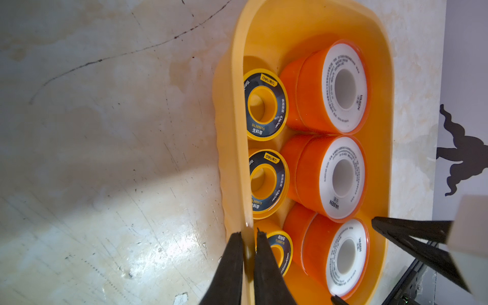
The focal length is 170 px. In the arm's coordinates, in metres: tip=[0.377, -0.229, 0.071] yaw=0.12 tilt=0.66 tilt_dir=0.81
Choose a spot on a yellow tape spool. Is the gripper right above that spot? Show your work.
Yellow tape spool: pixel (265, 91)
Where the gripper would land: (212, 207)
Error right in the image ~ 0.040 m
Error up in the image ~ 0.089 m
Image right, in the arm's axes = (cos(yaw), sin(yaw)) = (cos(0.12), sin(0.12)) = (0.993, 0.120)
Image up, in the arm's axes = (-sin(yaw), cos(yaw)) = (-0.120, 0.993)
Move = error right * image right + error up * image up = 0.040 * (0.993, 0.120) + 0.089 * (-0.120, 0.993) = (0.029, 0.093) m
Goal = tip + move = (0.377, -0.229) + (0.029, 0.093) = (0.406, -0.136) m
Length of the move = sqrt(0.029**2 + 0.093**2) = 0.097 m
Lined up (within 0.02 m)? 0.097 >= 0.02, so no
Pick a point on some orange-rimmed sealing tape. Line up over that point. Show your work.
Orange-rimmed sealing tape: pixel (336, 245)
Where the gripper would land: (212, 207)
Error right in the image ~ 0.098 m
Error up in the image ~ -0.037 m
Image right, in the arm's axes = (cos(yaw), sin(yaw)) = (cos(0.12), sin(0.12)) = (0.993, 0.120)
Image up, in the arm's axes = (-sin(yaw), cos(yaw)) = (-0.120, 0.993)
Move = error right * image right + error up * image up = 0.098 * (0.993, 0.120) + (-0.037) * (-0.120, 0.993) = (0.102, -0.025) m
Goal = tip + move = (0.377, -0.229) + (0.102, -0.025) = (0.479, -0.254) m
Length of the move = sqrt(0.102**2 + (-0.025)**2) = 0.105 m
Lined up to begin with (within 0.02 m)? 0.105 >= 0.02, so no
